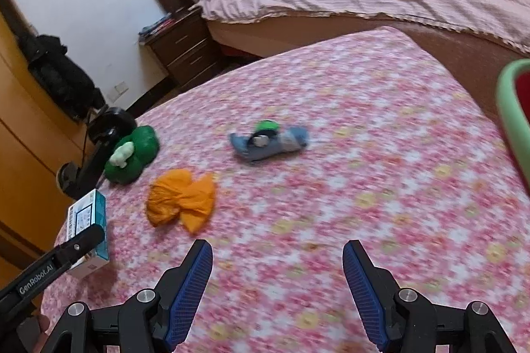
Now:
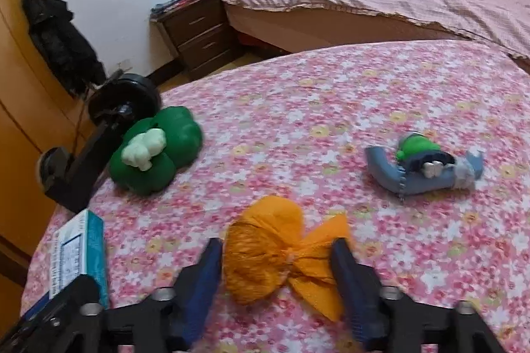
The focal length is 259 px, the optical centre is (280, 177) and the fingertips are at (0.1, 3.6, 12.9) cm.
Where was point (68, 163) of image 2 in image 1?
[77, 171]
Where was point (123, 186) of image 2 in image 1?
[114, 181]
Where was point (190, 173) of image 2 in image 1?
[150, 166]
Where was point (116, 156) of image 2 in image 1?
[107, 162]
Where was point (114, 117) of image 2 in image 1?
[106, 138]
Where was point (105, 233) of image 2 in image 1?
[105, 207]
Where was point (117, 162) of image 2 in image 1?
[108, 166]
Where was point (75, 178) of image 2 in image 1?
[82, 180]
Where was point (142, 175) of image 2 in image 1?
[122, 171]
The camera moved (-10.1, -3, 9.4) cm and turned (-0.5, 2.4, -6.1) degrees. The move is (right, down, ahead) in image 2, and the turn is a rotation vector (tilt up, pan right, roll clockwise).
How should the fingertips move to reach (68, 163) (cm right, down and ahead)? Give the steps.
In image 1: (77, 171)
Lens distortion: too large to triangulate
Estimated depth ≈ 19.0 cm
Right of the camera ≈ -20.8 cm
Down from the camera ≈ -1.4 cm
From the fingertips = (right, down, depth) - fingertips = (-20.8, -1.4, 19.0) - (0.1, 3.6, 12.9) = (-20.9, -5.0, 6.1) cm
Is that point where the fingertips would close? no
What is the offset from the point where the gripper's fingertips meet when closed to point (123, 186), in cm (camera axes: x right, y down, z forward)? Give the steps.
In image 1: (114, 181)
Lens distortion: too large to triangulate
Estimated depth ≈ 19.4 cm
Right of the camera ≈ -13.5 cm
Down from the camera ≈ 0.8 cm
From the fingertips = (right, down, depth) - fingertips = (-13.5, 0.8, 19.4) - (0.1, 3.6, 12.9) = (-13.6, -2.8, 6.5) cm
Is that point where the fingertips would close? no
